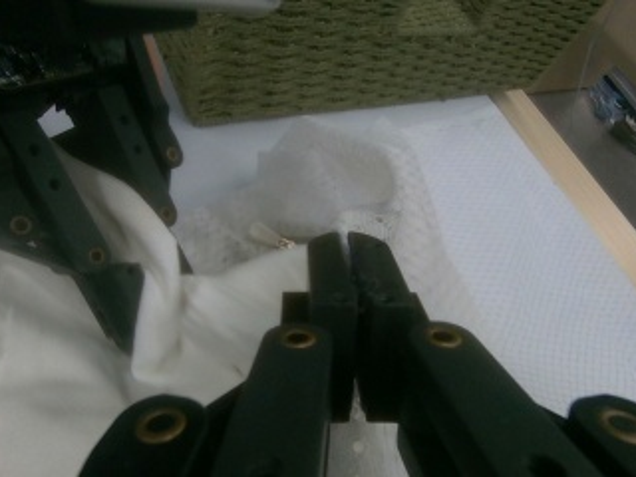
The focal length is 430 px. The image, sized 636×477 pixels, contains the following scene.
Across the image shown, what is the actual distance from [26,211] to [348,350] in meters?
0.105

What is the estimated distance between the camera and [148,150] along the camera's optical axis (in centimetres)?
16.1

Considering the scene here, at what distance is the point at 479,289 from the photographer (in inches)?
11.54

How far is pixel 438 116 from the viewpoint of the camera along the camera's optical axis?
1.258 feet

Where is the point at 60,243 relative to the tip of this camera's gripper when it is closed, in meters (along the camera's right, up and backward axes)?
(-0.087, 0.005, -0.021)

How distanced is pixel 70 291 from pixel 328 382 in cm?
18.9

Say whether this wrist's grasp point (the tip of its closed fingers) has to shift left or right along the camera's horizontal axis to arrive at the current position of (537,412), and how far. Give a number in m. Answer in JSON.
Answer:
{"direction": "right", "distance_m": 0.022}

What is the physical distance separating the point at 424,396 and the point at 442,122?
35.3 centimetres

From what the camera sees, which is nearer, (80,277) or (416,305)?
(416,305)

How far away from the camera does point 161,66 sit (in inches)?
12.65

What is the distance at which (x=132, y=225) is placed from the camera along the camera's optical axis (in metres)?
0.158

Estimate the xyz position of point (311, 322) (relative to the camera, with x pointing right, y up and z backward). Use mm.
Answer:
(-1, -15, -78)

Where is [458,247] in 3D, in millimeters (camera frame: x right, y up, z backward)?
(98, -6, -307)

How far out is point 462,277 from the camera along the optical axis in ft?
0.963

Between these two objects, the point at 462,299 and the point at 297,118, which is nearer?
the point at 462,299

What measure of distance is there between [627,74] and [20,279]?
1.412 meters

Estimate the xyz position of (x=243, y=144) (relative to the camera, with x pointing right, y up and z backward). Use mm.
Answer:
(-54, 68, -308)

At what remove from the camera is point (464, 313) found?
0.903ft

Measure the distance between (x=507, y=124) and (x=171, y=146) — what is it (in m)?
0.345

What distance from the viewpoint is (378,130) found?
350 mm

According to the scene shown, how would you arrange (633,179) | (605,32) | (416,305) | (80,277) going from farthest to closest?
(633,179)
(605,32)
(80,277)
(416,305)

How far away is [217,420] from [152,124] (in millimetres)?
130

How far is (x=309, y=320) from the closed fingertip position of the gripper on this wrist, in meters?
0.032

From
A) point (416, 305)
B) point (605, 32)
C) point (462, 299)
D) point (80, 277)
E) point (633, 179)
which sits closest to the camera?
point (416, 305)

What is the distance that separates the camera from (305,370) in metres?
0.063

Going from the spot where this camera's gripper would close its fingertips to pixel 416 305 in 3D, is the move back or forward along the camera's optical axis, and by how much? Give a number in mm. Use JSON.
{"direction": "back", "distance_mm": 33}

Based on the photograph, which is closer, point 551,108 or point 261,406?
point 261,406
